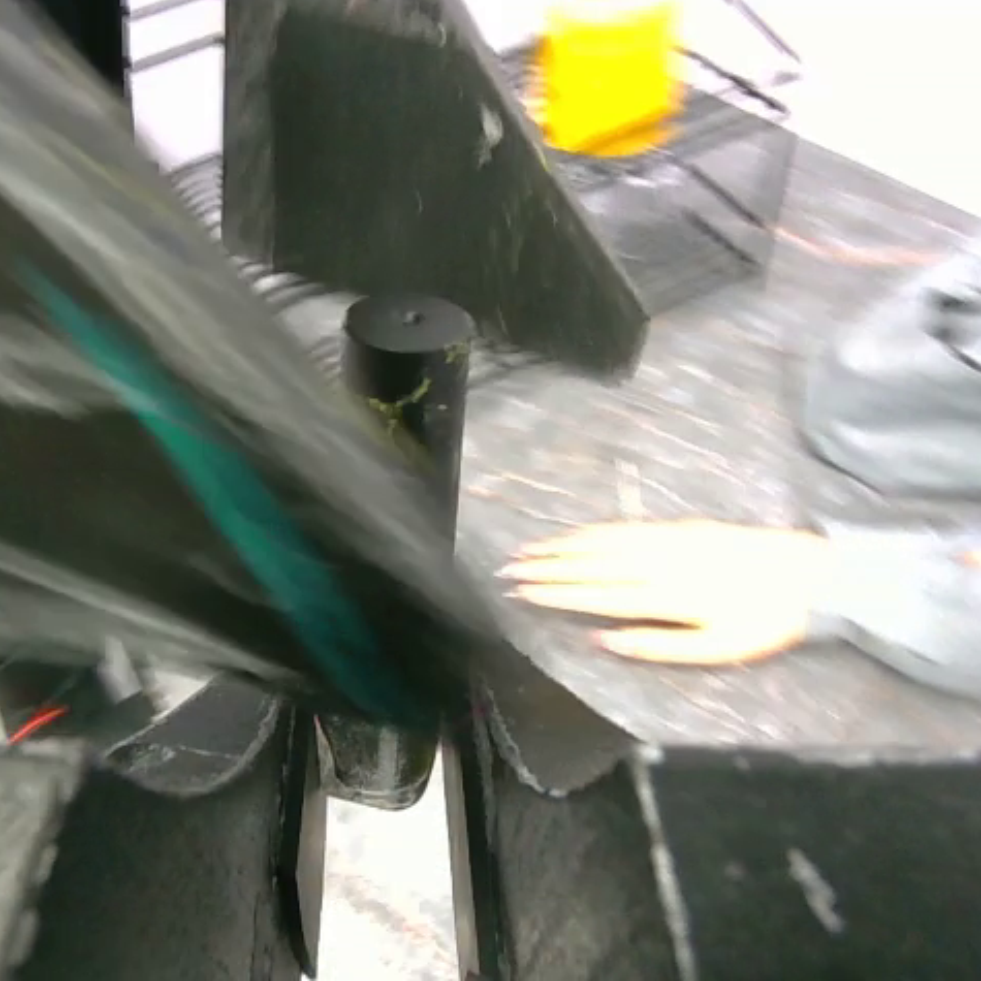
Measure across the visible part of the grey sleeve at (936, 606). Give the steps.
Actual size ≈ 7.7 cm
Edge pixels: (936, 535), (936, 686)
Size in pixels = 686 - 535 = 151 px
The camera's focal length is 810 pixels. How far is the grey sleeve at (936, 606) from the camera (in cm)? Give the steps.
Distance = focal length · actual size / size in pixels = 810 · 7.7 / 151 = 41.3 cm
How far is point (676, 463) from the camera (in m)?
0.529
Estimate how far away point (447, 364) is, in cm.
8.7
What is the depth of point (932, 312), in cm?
46.0
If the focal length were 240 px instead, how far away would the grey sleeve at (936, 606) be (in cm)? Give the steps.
Distance = focal length · actual size / size in pixels = 240 · 7.7 / 151 = 12.2 cm
